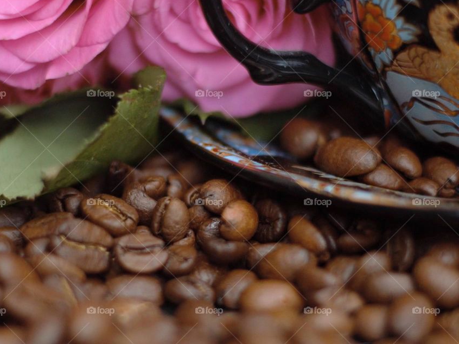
Find the depth of the coffee bean located at (347, 157). Measure in inches. -> About 8.0 inches.
What's the depth to the green leaf located at (72, 139)? Measure in inches. -> About 8.7 inches.
What is the Euclidean distance between the green leaf located at (72, 139) and the cup handle located at (303, 4)? Measure in inches. -> About 2.0 inches.
How far does the camera sit from the cup handle? Measure in inches. -> About 8.3 inches.
Between the coffee bean located at (347, 157) and the surface at (326, 163), how far is it? Measure in inches. -> About 0.2 inches.
